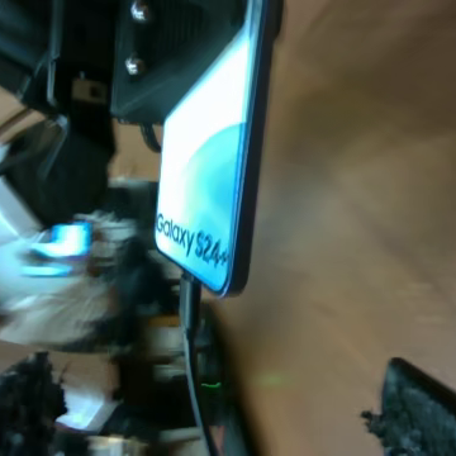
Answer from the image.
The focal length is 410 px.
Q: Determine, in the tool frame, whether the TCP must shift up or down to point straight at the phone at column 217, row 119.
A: up
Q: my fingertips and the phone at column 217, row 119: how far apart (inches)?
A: around 3.1 inches
